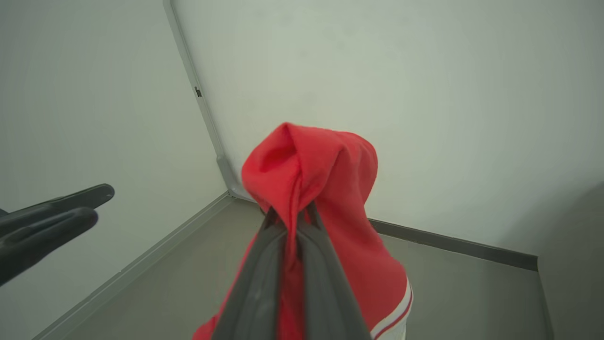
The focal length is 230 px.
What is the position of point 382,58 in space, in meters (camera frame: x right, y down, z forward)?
(0.172, -0.279, 0.493)

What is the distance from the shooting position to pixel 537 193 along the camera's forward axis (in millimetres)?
463

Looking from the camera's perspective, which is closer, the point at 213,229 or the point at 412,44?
the point at 412,44

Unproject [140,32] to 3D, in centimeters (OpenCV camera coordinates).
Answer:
(-47.0, -44.9, 64.2)

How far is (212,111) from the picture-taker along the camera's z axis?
0.890 meters

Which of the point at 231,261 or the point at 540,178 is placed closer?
the point at 540,178

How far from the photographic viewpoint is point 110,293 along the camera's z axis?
2.161ft

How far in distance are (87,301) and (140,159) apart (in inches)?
16.48

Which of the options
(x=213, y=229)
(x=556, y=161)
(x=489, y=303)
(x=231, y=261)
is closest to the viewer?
(x=556, y=161)

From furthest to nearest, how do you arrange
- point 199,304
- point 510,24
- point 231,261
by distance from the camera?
point 231,261, point 199,304, point 510,24

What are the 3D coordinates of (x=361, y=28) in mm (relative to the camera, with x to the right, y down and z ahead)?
(123, -340, 483)

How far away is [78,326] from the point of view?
0.587 meters

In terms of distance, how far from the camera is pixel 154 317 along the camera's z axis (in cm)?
58.7

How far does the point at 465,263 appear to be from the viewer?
0.601 metres

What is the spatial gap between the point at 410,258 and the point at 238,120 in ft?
2.400

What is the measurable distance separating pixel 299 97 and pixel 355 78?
17.4 centimetres

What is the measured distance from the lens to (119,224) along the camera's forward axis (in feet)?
2.193

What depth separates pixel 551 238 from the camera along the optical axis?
48.9 cm

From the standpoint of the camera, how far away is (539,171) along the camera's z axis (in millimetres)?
441

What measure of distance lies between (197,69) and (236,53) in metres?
0.209

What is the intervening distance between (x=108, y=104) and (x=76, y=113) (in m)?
0.079

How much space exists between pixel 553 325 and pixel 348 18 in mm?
766

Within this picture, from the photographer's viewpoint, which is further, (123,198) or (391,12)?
(123,198)
